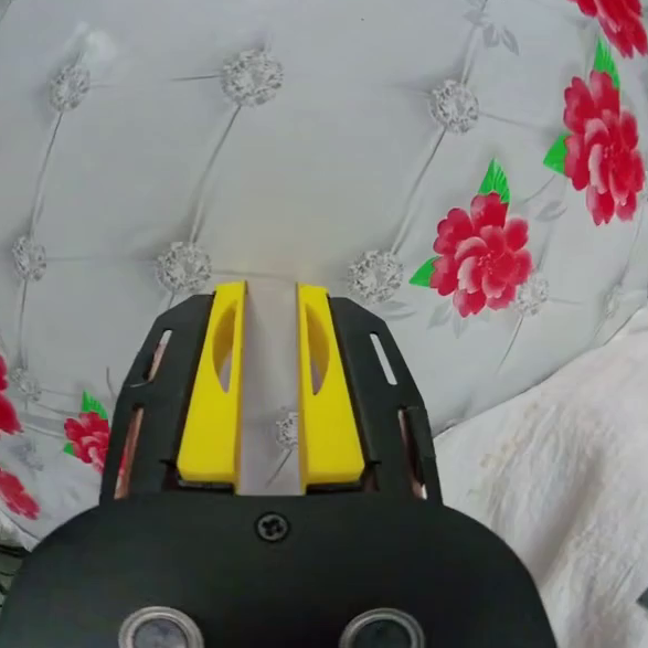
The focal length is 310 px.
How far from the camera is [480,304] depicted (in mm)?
218

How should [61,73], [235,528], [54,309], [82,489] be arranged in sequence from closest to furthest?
1. [235,528]
2. [61,73]
3. [54,309]
4. [82,489]

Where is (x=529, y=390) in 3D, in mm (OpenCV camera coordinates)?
(192, 65, 256)

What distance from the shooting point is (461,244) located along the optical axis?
200mm

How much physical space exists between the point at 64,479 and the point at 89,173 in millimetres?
333

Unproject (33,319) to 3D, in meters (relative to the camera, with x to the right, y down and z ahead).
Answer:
(-0.231, 0.004, 0.179)

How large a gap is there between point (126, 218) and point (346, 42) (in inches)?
7.07

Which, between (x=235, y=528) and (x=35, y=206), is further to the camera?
(x=35, y=206)

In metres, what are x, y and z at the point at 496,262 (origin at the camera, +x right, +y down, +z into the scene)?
(0.127, -0.042, 0.208)

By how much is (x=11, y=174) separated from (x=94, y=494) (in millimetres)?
331

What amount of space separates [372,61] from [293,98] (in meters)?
0.06

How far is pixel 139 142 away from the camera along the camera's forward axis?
0.482 feet

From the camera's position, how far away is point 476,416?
0.841 feet

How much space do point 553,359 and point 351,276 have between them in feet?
0.70

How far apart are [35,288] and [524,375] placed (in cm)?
41.4

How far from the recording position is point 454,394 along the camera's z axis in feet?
0.80

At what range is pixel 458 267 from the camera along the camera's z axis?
206 millimetres

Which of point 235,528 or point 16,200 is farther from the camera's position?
point 16,200

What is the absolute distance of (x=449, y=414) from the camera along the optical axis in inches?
9.92

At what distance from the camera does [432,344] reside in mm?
225

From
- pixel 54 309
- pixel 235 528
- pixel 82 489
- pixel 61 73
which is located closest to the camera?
pixel 235 528

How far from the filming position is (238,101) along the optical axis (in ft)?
0.48

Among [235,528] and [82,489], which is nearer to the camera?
[235,528]
